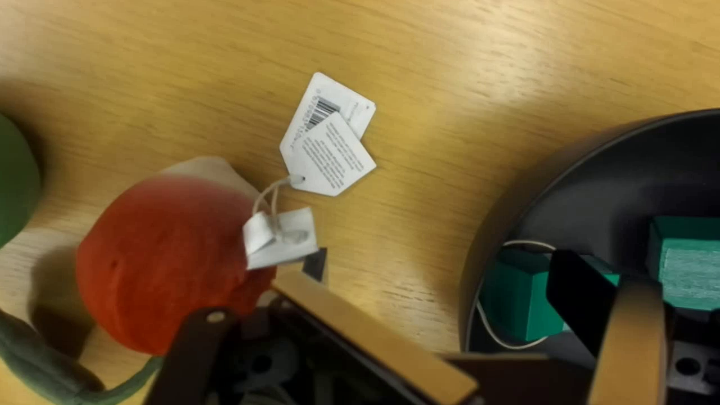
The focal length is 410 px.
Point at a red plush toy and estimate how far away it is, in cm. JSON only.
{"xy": [161, 251], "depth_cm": 13.8}
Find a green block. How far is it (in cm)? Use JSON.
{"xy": [683, 242], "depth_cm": 18.9}
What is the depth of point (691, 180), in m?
0.20
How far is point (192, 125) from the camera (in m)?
0.19
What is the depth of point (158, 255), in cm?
13.7
